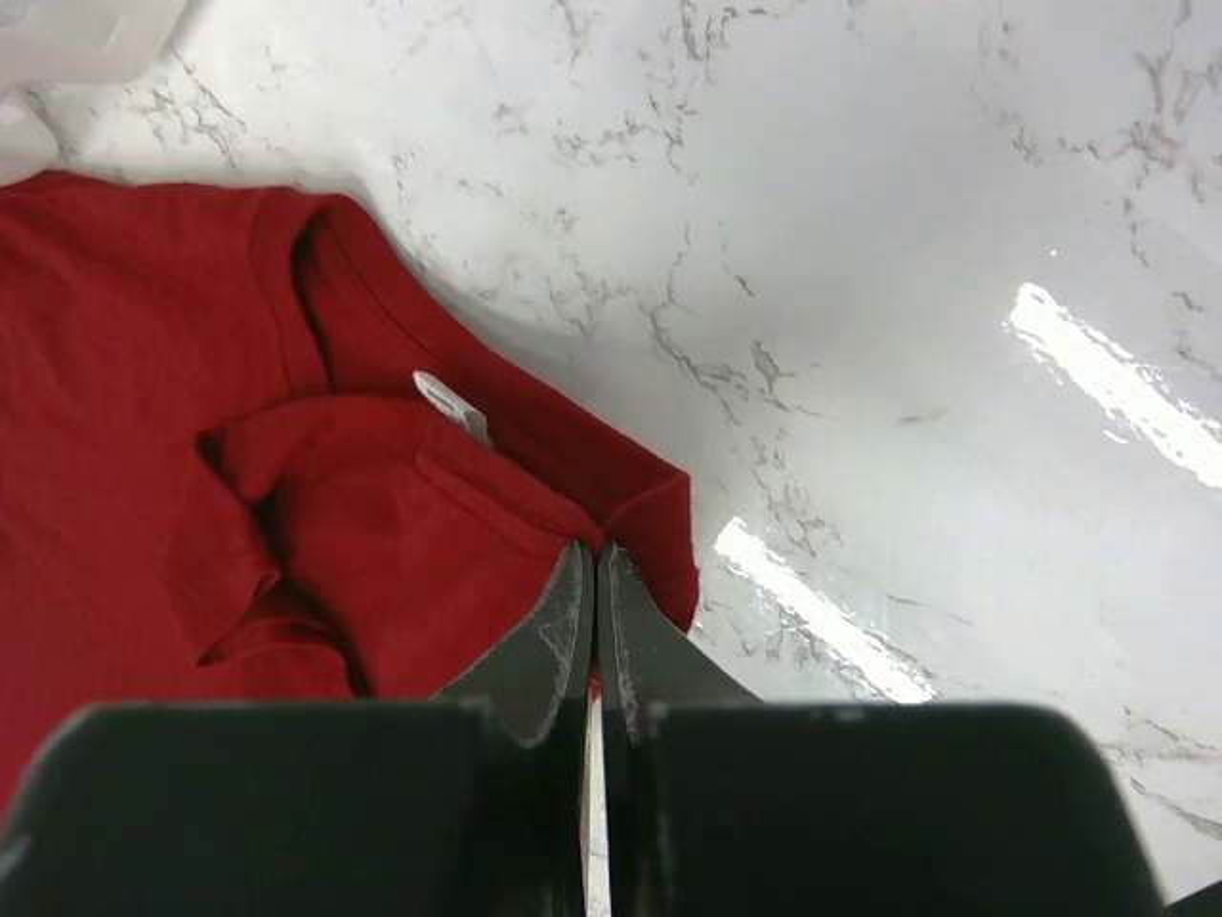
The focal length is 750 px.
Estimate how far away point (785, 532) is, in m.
0.21
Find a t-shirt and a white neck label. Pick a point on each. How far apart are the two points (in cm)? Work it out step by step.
T-shirt: pixel (174, 383), depth ≈ 28.1 cm
White neck label: pixel (453, 402), depth ≈ 22.2 cm
Difference in the image plane ≈ 11.9 cm
Depth difference = 28.1 − 22.2 = 5.9 cm
Straight-line distance = √(difference in the image plane² + depth difference²) = √(11.9² + 5.9²) = 13.3 cm
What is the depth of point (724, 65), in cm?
18.3
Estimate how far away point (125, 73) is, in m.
0.24
